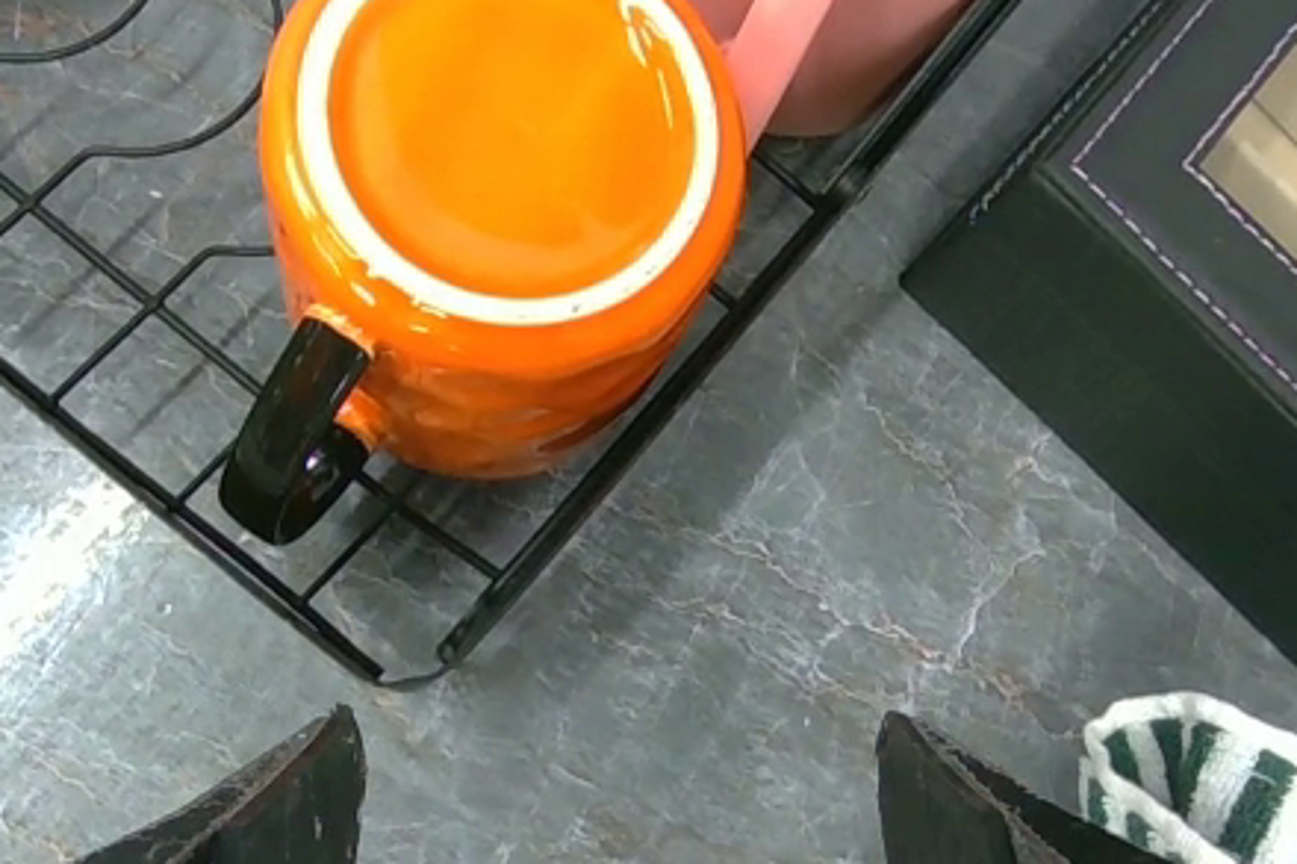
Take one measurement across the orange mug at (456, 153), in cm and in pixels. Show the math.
Physical size ≈ 8.0 cm
Edges: (269, 68), (714, 271)
Apparent size = √((714 - 269)² + (271 - 68)²) = 489 px
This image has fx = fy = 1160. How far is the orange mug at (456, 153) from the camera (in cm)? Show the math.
Distance from the camera = focal length × physical size / apparent size = 1160 × 8.0 / 489 = 19.0 cm
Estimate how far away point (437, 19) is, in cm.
19.1
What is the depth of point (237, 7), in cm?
29.7
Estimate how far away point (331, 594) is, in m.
0.285
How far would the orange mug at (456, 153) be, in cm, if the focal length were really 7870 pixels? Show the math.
Distance from the camera = focal length × physical size / apparent size = 7870 × 8.0 / 489 = 128.8 cm
